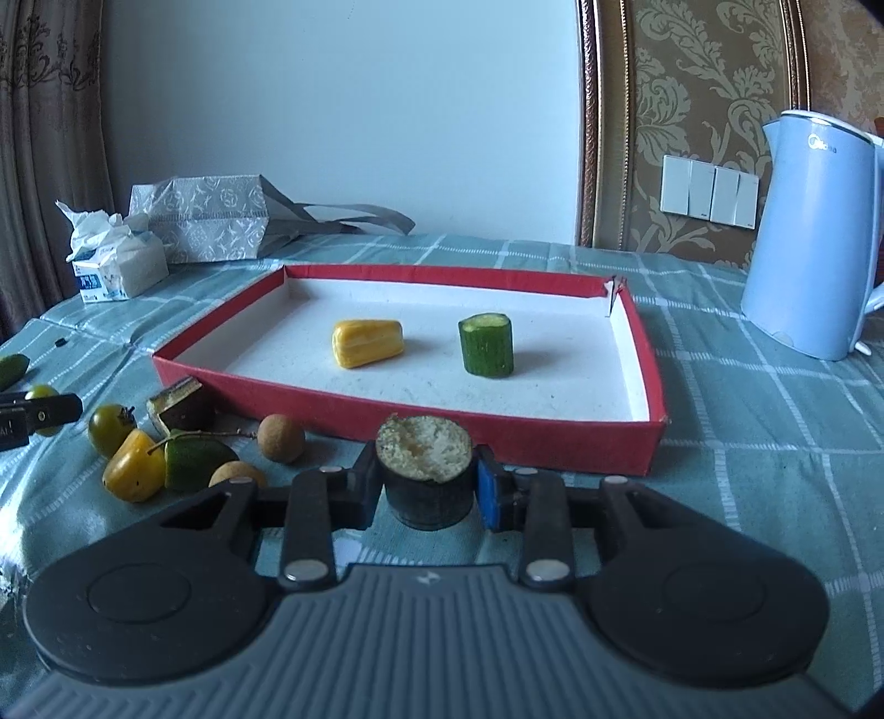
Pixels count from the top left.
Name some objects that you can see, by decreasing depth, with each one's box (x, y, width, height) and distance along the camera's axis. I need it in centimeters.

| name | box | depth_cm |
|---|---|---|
| silver patterned gift bag | [129, 175, 285, 88] | 51.1 |
| white light switch | [660, 155, 32, 60] | 48.7 |
| white light switch | [687, 160, 28, 60] | 47.4 |
| white light switch | [733, 173, 26, 56] | 47.4 |
| white light switch | [710, 167, 30, 58] | 46.1 |
| white tissue pack | [56, 202, 113, 101] | 41.1 |
| yellow vegetable piece | [332, 320, 72, 49] | 26.8 |
| green cucumber piece | [459, 313, 55, 65] | 24.7 |
| green tomato | [88, 404, 49, 55] | 18.9 |
| green cucumber piece | [165, 435, 74, 57] | 17.4 |
| yellow vegetable piece | [102, 429, 64, 73] | 16.5 |

